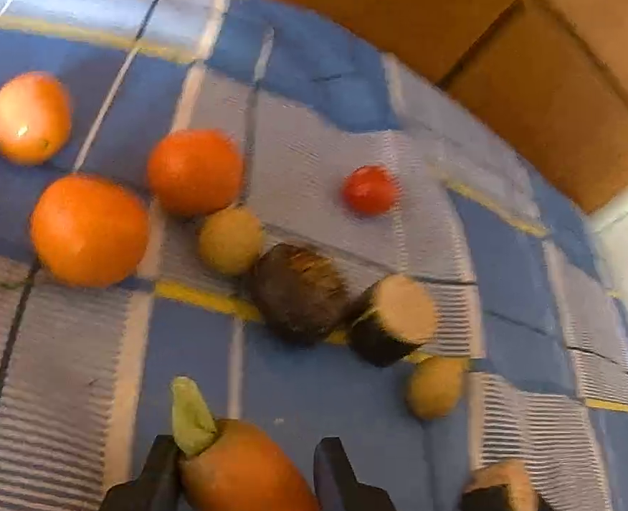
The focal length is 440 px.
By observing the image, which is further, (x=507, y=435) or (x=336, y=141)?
(x=336, y=141)

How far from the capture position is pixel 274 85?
26.8 centimetres

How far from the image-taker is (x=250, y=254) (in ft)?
0.55

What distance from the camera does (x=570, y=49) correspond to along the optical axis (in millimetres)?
398

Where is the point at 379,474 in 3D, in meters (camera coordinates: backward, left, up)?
(-0.159, -0.029, -0.085)

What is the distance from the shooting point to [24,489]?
0.09 m

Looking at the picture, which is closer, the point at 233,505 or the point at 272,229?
the point at 233,505

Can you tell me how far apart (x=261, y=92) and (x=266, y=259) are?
0.450 ft

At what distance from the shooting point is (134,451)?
4.55 inches

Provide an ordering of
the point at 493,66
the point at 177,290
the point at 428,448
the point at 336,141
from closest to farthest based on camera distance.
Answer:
the point at 177,290 < the point at 428,448 < the point at 336,141 < the point at 493,66

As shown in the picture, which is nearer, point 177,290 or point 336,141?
point 177,290

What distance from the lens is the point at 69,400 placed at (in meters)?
0.11

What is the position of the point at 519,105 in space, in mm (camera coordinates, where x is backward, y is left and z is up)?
(-465, -247, 184)

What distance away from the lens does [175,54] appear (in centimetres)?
23.7

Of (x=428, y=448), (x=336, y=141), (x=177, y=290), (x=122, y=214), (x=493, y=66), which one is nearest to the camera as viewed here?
(x=122, y=214)

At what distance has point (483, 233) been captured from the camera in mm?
319

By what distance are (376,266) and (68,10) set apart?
0.24 metres

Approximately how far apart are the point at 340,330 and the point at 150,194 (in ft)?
0.33

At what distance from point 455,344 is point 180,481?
0.17 m

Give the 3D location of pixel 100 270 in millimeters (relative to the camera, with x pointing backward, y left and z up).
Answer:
(-128, 67, -3)

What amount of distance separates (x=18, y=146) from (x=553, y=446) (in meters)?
0.33

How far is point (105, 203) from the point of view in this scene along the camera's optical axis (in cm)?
12.8

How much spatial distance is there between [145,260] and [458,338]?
0.16 meters
